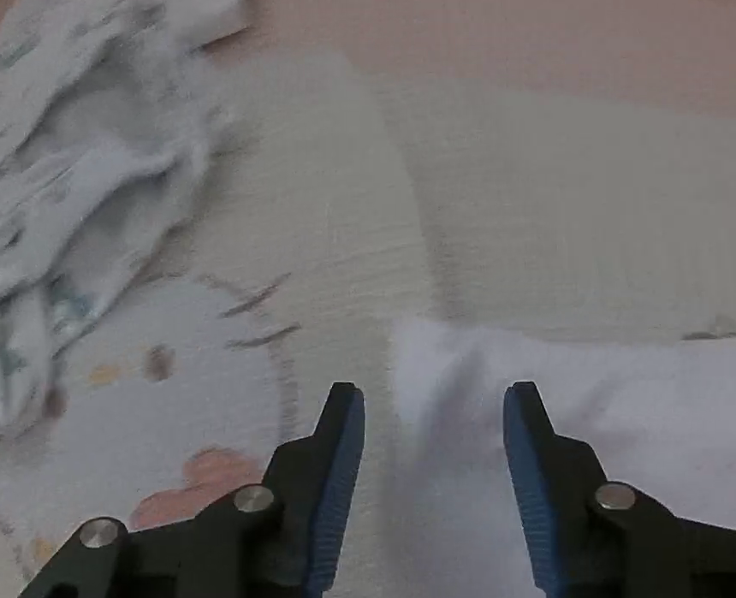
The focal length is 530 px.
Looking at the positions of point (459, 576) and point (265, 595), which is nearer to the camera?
point (265, 595)

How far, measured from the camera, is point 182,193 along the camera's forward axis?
0.597 ft

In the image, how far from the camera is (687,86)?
0.223 metres

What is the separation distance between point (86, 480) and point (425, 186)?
159 mm

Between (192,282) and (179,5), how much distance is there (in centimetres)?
14.9

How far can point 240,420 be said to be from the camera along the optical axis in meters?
0.155

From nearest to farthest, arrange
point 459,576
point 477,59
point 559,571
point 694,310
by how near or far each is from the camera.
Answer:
point 559,571
point 459,576
point 694,310
point 477,59

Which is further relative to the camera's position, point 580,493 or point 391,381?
point 391,381

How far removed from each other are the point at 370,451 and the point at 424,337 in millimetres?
39

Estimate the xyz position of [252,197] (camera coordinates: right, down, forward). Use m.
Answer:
(-0.044, -0.038, 0.193)

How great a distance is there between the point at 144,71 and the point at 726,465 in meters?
0.267

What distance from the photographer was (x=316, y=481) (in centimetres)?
8.7

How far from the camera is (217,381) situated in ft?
0.528

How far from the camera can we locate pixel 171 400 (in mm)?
158

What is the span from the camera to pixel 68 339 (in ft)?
0.536

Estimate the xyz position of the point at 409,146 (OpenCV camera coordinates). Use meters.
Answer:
(0.016, -0.060, 0.203)

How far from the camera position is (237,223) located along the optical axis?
188 millimetres

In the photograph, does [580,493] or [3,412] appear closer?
[580,493]

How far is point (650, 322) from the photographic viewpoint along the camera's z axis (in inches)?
6.47

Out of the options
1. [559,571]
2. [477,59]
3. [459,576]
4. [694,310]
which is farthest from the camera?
[477,59]

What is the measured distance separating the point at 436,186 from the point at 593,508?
0.142 meters

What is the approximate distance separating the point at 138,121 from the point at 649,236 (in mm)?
206

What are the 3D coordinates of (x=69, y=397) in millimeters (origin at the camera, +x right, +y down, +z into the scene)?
(-102, 34, 157)
